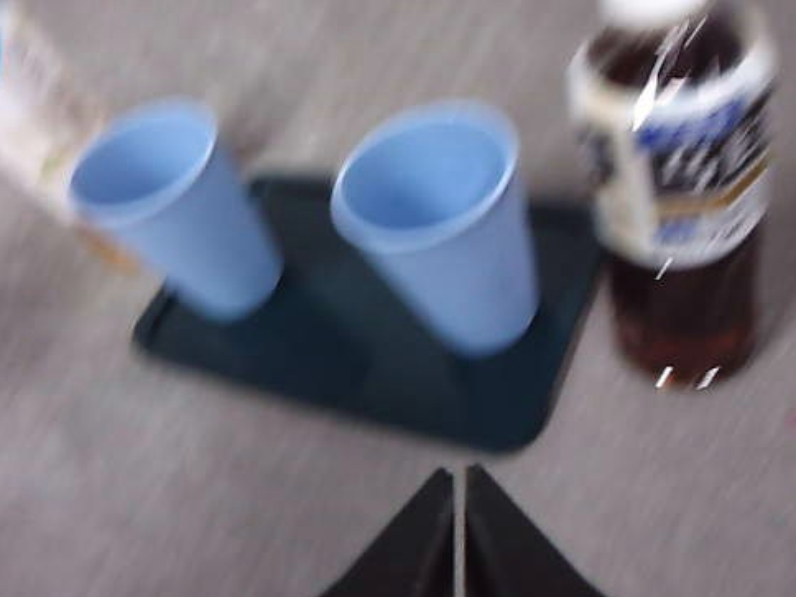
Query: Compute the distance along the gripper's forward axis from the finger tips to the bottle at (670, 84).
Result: ~12.3cm
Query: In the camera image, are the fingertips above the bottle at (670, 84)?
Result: No
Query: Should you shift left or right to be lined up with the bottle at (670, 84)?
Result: Right
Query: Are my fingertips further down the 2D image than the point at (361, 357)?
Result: Yes
